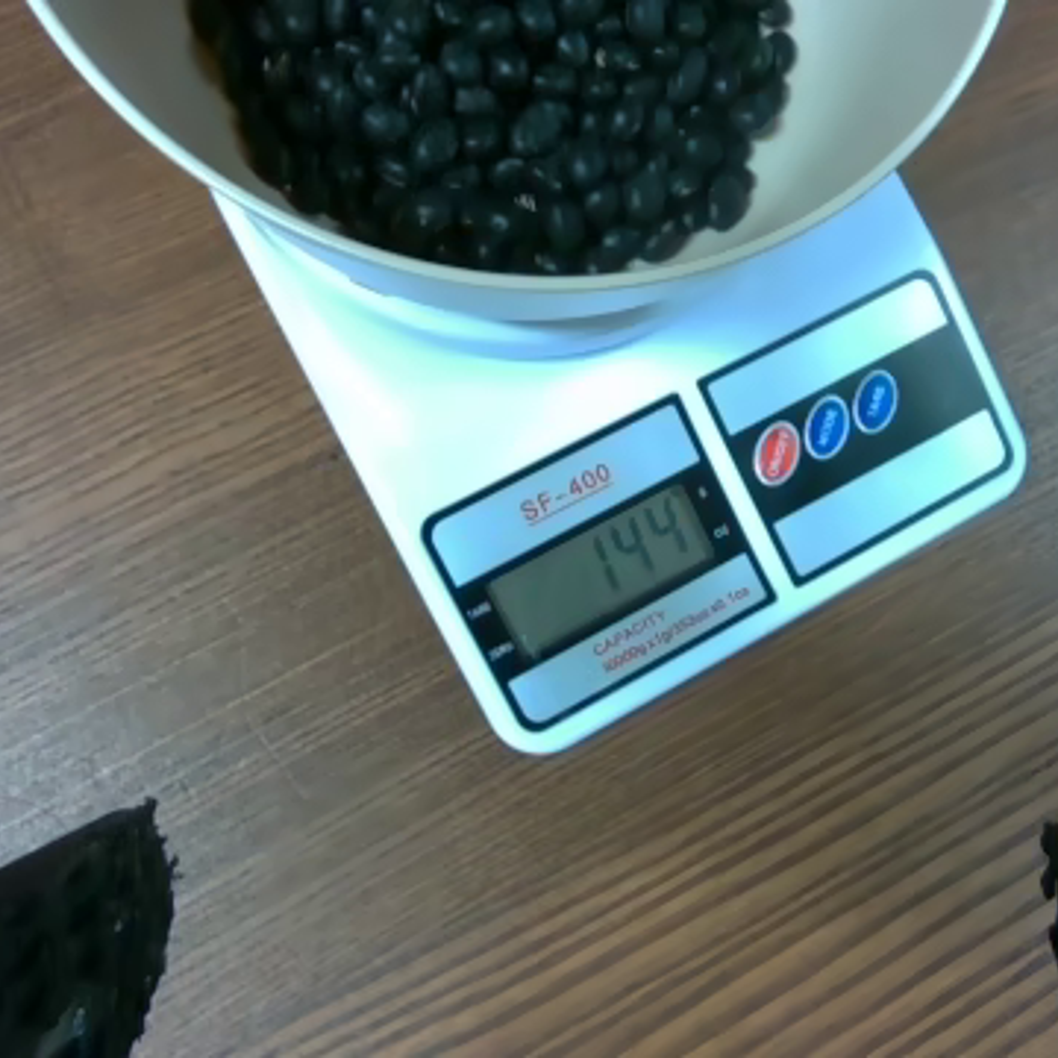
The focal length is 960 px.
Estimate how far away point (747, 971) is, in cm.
24.0
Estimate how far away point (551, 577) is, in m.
0.221
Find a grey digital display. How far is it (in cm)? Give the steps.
Location: (642, 548)
Edges: (507, 623), (695, 519)
Size in pixels = √((695 − 507)² + (623 − 519)²) = 215 px
Actual size ≈ 5.0 cm
Depth = focal length × actual size / size in pixels = 960 × 5.0 / 215 = 22.3 cm
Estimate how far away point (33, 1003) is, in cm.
7.6
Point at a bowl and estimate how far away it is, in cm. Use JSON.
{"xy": [889, 48], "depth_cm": 18.4}
